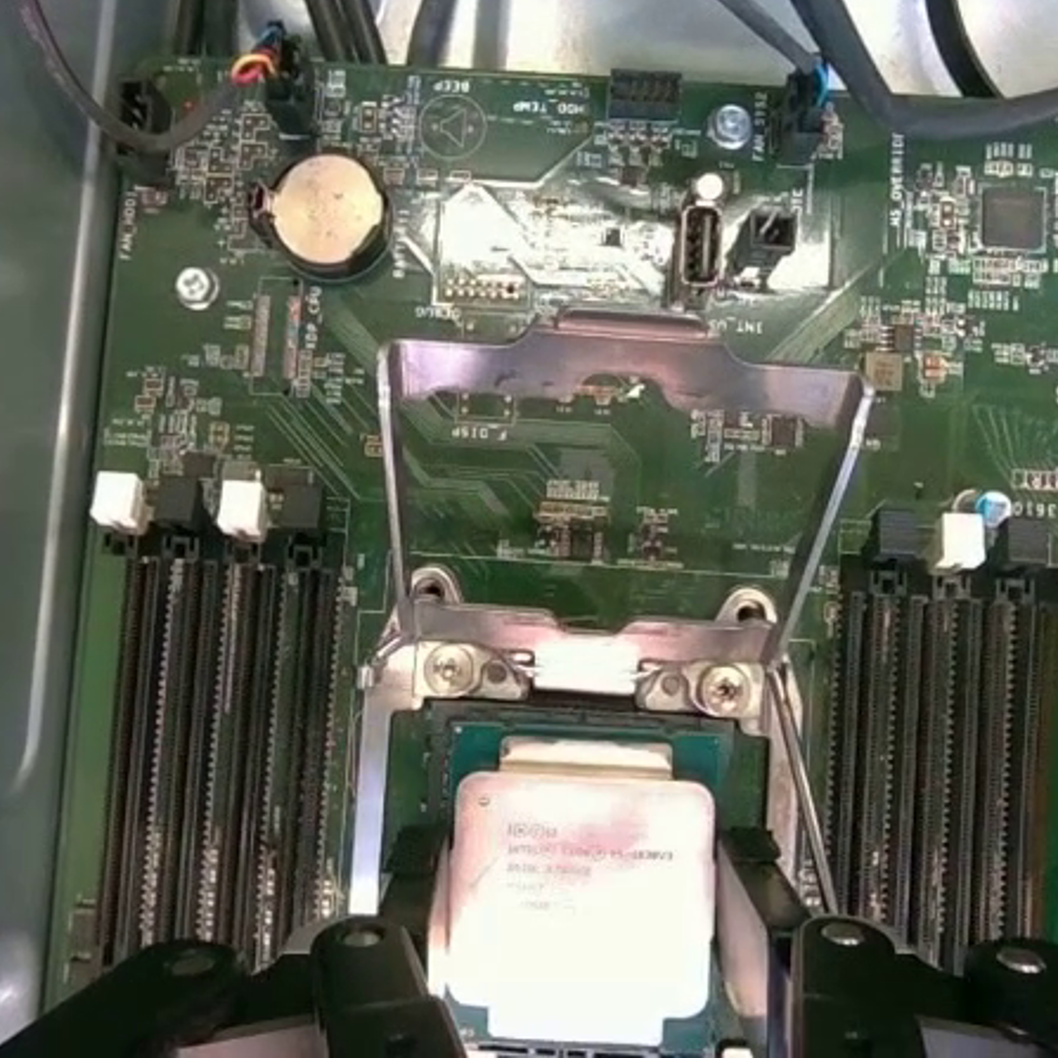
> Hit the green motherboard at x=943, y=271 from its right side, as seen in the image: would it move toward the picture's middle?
Yes
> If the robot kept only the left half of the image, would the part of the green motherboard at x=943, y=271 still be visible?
No
